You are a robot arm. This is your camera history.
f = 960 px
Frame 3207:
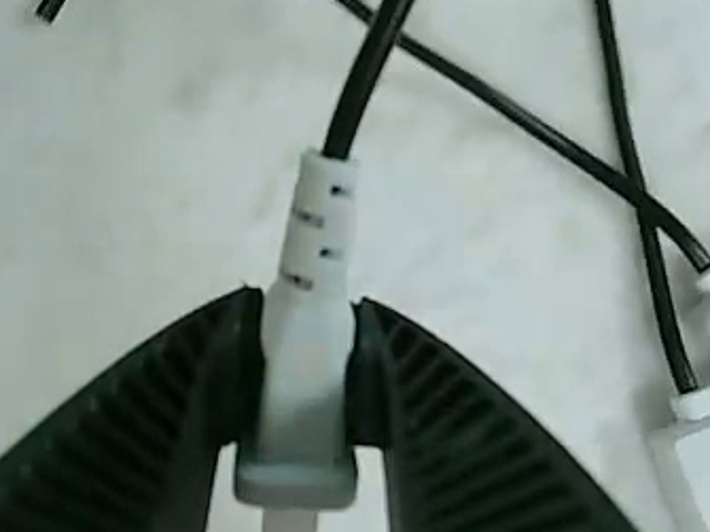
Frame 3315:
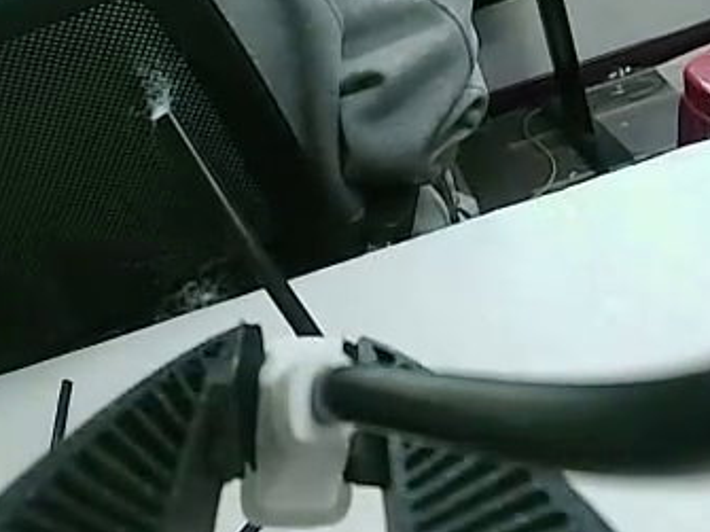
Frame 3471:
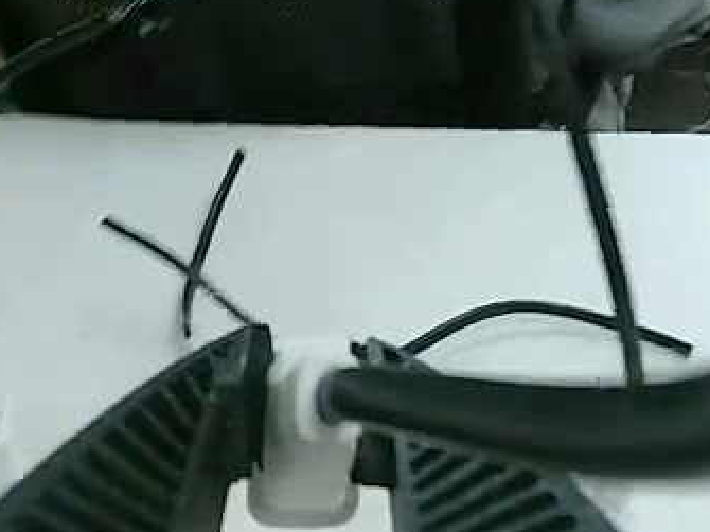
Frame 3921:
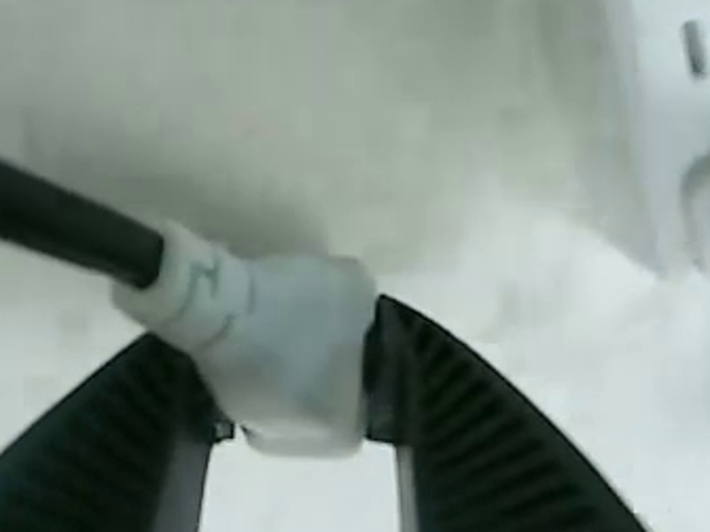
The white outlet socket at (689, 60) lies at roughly 124 mm from the camera.
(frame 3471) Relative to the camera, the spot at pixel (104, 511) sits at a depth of 95 mm.
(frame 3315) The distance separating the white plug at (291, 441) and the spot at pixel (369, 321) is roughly 303 mm.
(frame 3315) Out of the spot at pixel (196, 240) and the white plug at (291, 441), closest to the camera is the white plug at (291, 441).
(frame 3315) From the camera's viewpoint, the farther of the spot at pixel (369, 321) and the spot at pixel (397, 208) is the spot at pixel (397, 208).
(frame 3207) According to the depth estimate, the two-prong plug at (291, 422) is 123 mm from the camera.
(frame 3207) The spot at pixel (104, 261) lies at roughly 267 mm from the camera.
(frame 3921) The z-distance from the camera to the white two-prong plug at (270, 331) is 113 mm.
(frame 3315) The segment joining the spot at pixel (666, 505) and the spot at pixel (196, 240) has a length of 365 mm.
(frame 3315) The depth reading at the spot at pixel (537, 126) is 1302 mm.
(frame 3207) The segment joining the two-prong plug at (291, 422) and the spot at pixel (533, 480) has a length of 35 mm.
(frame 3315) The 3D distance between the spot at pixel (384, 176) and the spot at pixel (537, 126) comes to 722 mm.
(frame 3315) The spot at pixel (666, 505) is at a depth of 299 mm.
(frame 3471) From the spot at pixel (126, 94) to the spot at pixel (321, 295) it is 342 mm.
